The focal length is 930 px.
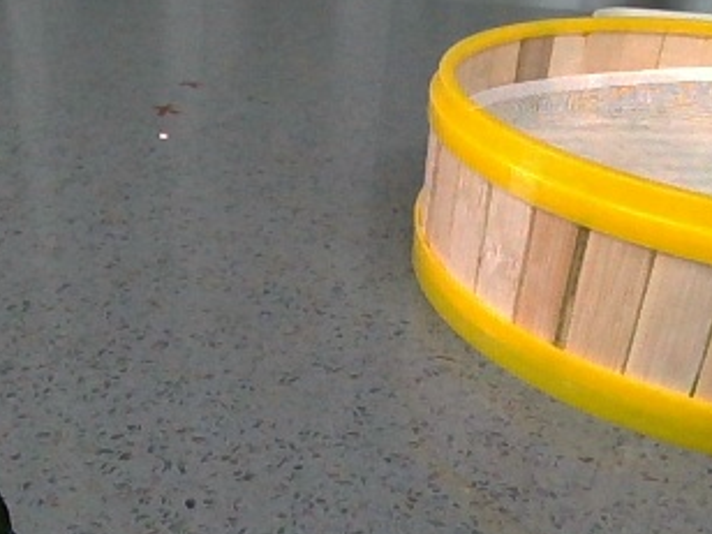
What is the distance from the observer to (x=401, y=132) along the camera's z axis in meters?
0.47

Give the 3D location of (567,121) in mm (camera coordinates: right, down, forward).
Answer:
(87, -59, 392)

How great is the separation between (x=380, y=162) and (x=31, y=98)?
193 millimetres

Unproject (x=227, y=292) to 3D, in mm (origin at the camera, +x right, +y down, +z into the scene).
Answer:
(-42, 9, 304)

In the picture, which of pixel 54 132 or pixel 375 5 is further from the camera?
pixel 375 5

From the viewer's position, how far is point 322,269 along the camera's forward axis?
0.32 m

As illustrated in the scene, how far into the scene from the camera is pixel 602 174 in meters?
0.23

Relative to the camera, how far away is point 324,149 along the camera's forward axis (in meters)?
0.44

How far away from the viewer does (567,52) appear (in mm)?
393

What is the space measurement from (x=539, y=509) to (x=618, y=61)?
0.807 ft

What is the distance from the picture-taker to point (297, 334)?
0.28 metres

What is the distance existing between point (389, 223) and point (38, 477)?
18.8 centimetres

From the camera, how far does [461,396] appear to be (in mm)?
257

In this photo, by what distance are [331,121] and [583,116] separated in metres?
0.13

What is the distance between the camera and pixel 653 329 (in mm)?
235

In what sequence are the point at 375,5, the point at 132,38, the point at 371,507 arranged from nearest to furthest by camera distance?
the point at 371,507
the point at 132,38
the point at 375,5

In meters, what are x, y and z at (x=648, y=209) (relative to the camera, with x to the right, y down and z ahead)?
(0.069, -0.013, 0.224)

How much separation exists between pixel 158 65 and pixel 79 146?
147mm

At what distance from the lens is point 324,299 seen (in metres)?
0.30

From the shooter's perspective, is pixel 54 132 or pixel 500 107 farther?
pixel 54 132

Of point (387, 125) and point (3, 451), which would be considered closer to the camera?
point (3, 451)

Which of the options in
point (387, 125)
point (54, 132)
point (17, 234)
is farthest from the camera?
point (387, 125)

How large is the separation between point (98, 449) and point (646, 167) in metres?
0.23
